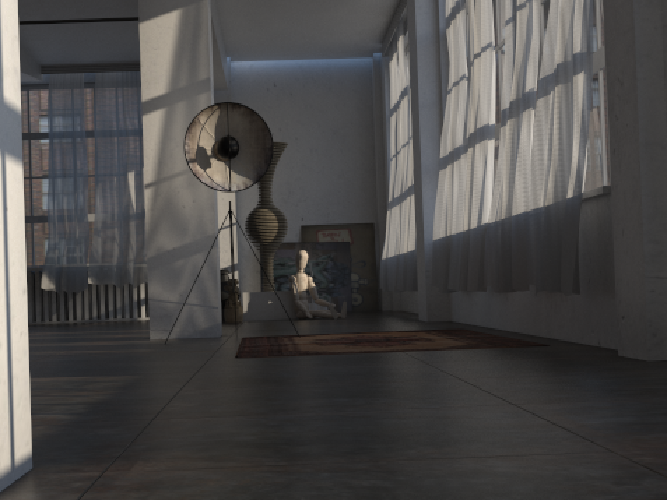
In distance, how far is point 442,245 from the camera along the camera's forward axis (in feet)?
38.8

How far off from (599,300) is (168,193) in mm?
4689

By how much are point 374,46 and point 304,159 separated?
215 centimetres

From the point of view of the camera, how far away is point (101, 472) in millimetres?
2645

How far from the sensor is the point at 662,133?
558cm

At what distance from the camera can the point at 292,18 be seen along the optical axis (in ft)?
53.9

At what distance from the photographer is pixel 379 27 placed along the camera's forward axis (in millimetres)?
17167

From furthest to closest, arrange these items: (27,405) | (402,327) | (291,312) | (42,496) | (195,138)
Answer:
1. (291,312)
2. (402,327)
3. (195,138)
4. (27,405)
5. (42,496)

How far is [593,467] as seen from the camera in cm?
248

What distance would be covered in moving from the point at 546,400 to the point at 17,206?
190cm

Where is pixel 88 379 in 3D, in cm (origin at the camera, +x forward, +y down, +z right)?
(569, 60, -113)

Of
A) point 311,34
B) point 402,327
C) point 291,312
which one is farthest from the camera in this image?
point 311,34

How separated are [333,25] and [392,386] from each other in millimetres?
12806

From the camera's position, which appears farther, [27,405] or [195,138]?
[195,138]

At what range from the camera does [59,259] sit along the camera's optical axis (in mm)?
18746

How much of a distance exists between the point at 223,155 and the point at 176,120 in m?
0.77

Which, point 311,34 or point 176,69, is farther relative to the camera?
point 311,34

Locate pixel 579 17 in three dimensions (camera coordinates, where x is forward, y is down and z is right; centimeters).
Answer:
(677, -127, 134)

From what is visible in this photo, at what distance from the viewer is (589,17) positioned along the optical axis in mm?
6643

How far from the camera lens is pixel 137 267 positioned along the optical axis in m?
18.5

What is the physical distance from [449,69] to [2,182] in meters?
9.85

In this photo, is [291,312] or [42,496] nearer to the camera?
[42,496]

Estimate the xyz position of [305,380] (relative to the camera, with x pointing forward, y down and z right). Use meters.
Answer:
(5.11, 0.54, -0.12)
